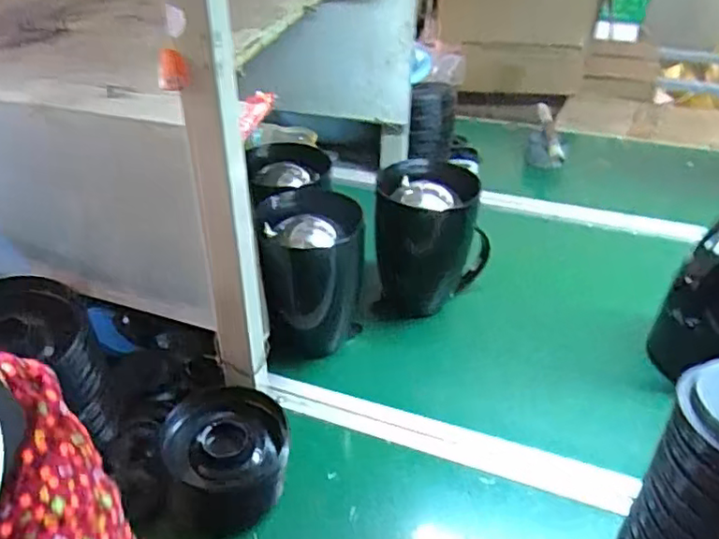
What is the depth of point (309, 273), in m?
0.695
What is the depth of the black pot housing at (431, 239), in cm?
84.1
